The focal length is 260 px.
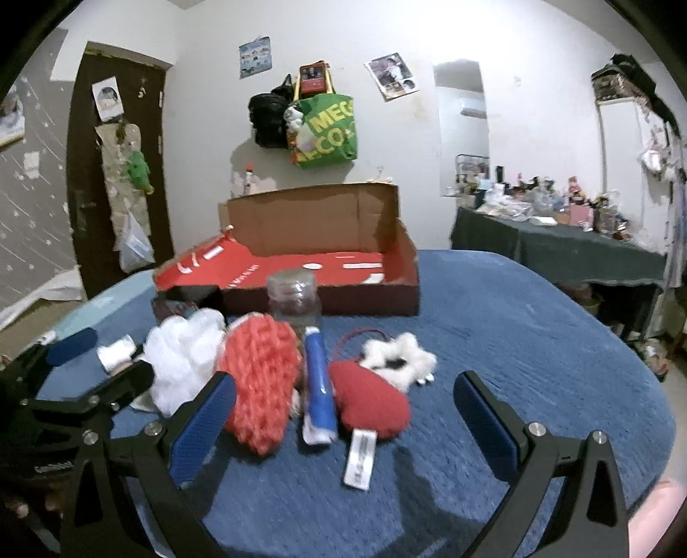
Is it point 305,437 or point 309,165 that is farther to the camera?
point 309,165

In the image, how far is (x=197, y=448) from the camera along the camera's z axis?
68 mm

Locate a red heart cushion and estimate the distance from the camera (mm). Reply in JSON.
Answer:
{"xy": [370, 405], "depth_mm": 143}

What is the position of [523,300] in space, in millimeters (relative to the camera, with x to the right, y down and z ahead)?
(244, 3, 299)

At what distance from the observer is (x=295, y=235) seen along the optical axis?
519mm

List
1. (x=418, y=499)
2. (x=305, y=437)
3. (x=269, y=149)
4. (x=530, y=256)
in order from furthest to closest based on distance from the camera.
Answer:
(x=269, y=149)
(x=530, y=256)
(x=305, y=437)
(x=418, y=499)

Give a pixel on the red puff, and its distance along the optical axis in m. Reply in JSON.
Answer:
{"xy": [261, 377], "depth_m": 0.131}

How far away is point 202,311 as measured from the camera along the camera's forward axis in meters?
0.167

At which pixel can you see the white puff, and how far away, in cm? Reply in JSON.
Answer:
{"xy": [183, 359], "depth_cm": 14.9}

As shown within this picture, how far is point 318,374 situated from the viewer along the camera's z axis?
0.512ft

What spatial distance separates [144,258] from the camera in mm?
1109

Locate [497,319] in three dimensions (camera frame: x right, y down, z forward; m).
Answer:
(0.175, 0.024, 0.263)

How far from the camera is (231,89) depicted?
1.095 meters

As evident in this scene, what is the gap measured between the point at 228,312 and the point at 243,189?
123.3 cm

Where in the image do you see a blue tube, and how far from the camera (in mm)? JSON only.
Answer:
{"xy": [319, 386], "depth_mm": 150}

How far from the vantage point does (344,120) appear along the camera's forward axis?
1043 mm

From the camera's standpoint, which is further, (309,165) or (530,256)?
(309,165)

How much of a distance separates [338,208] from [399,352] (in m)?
0.357

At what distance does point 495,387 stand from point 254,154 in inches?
60.68

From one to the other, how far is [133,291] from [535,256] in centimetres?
114.1

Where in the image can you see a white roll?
(116,354)

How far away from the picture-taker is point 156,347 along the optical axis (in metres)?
0.145
